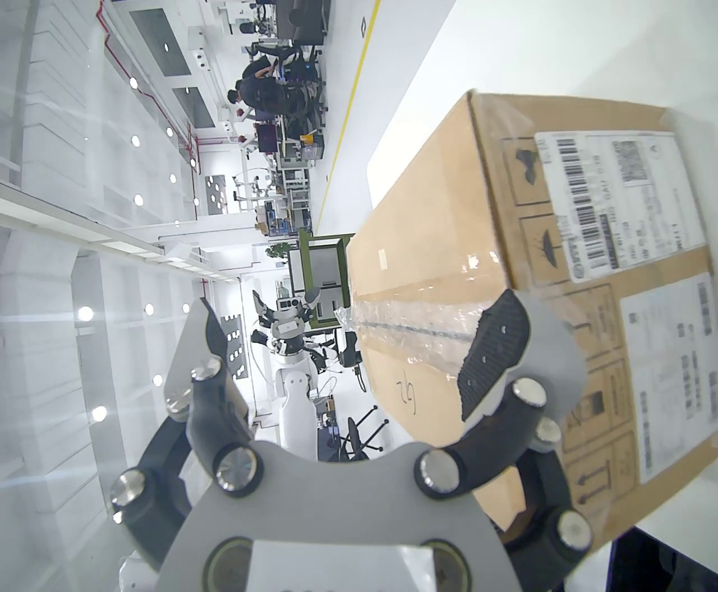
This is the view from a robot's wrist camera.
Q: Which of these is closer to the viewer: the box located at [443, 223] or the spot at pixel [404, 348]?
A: box located at [443, 223]
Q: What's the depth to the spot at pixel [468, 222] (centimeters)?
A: 13.4
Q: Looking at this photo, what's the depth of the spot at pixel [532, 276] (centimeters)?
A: 11.5
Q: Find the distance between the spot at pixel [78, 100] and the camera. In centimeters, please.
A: 338.2
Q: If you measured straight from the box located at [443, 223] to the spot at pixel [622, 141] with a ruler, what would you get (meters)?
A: 0.100
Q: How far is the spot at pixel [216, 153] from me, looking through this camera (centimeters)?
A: 621.1
